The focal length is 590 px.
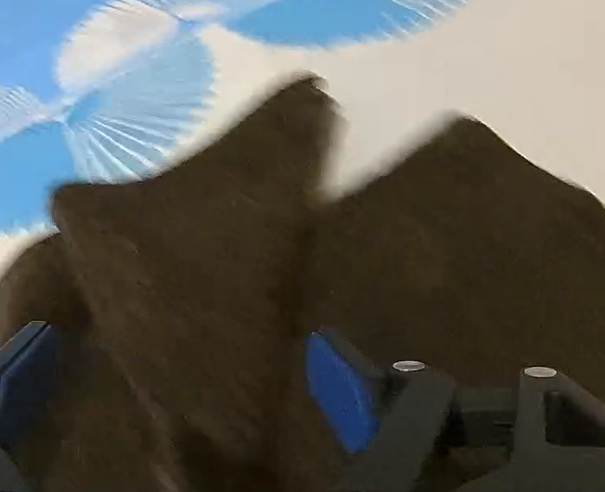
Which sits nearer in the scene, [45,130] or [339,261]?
[339,261]

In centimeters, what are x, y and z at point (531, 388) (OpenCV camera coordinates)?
(3.9, 2.4, 9.2)

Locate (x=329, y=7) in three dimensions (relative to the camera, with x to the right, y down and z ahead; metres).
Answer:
(0.031, -0.216, 0.516)

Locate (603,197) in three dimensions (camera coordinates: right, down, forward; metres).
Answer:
(0.181, -0.025, 0.323)

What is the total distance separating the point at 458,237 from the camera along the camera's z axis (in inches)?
12.45

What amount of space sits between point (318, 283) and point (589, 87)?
0.819ft

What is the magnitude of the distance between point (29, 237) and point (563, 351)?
347 millimetres

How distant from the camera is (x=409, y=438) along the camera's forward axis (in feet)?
0.257

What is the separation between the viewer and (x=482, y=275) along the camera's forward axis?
29.9 centimetres

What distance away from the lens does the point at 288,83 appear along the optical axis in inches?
17.24

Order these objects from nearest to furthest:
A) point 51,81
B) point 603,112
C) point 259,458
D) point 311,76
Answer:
point 259,458, point 603,112, point 311,76, point 51,81

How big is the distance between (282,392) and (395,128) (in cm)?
21.4

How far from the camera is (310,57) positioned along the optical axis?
470mm

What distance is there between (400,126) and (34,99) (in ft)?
1.134

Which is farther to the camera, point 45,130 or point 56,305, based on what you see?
point 45,130

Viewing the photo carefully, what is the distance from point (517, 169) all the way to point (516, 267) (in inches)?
2.74

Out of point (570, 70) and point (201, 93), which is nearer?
point (570, 70)

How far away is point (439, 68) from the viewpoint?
429 millimetres

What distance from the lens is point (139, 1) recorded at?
0.607 m

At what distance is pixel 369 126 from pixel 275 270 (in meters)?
0.138

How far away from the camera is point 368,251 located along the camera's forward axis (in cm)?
32.2

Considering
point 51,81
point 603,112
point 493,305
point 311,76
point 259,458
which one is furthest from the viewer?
point 51,81

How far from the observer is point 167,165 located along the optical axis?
1.298 feet
